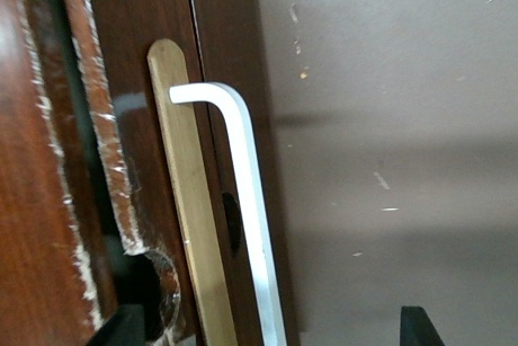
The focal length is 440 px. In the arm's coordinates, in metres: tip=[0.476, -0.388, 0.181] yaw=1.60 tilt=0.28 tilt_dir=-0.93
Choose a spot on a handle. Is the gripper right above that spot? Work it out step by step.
Handle: pixel (258, 249)
Spot straight below the gripper: (343, 171)
Error right in the picture ≈ -0.017 m
Error up in the picture ≈ 0.009 m, ignoring height (the point only appears below the landing spot because of the viewpoint)
Picture right, in the arm's axes = (cos(yaw), sin(yaw)) = (cos(1.60), sin(1.60)) = (-0.029, 1.000)
Picture up, in the arm's axes = (-sin(yaw), cos(yaw)) = (-1.000, -0.029)
Move = error right × picture right + error up × picture up = -0.017 × (-0.029, 1.000) + 0.009 × (-1.000, -0.029) = (-0.009, -0.017) m
Target = tip + move = (0.476, -0.388) + (-0.009, -0.017) = (0.467, -0.405) m
Distance to move = √((-0.009)² + (-0.017)²) = 0.019 m
Lined up (within 0.02 m)? 0.019 < 0.02, so yes
